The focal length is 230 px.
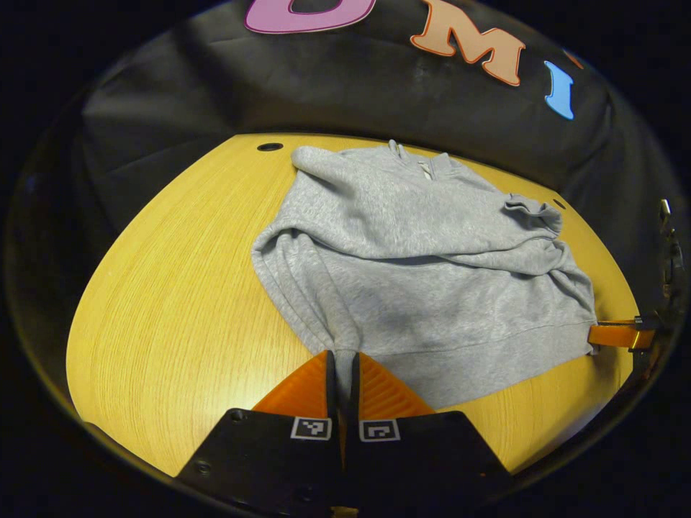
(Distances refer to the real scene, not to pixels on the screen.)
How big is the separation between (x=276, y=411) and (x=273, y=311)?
0.318ft

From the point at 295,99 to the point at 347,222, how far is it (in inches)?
15.49

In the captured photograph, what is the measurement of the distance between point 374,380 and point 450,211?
0.214 m

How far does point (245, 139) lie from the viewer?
0.420 metres

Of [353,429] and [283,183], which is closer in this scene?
[353,429]

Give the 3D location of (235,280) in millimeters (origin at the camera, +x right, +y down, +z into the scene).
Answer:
(-93, 21, 177)

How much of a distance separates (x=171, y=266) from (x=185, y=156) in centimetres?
41.9

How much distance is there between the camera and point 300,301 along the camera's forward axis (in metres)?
0.160

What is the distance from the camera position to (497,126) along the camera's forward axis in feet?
1.305

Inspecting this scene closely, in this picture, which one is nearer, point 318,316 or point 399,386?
point 399,386

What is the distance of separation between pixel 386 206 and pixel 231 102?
18.32 inches

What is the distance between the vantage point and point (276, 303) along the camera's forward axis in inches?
6.33

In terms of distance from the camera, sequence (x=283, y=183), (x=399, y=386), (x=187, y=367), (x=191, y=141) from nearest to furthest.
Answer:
(x=399, y=386), (x=187, y=367), (x=283, y=183), (x=191, y=141)

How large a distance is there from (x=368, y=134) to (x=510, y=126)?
388mm

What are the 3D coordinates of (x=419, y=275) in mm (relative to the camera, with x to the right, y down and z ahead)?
(65, 16, 193)

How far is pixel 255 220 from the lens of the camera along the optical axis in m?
0.232

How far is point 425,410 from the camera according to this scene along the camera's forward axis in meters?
0.074

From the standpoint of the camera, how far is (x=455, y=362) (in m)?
0.138

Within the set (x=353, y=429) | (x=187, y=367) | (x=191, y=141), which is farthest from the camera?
(x=191, y=141)

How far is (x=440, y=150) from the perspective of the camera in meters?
0.483

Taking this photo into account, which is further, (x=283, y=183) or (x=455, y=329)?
(x=283, y=183)

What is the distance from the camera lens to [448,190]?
292 millimetres

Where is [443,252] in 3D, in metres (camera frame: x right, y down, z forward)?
(0.091, -0.007, 0.199)
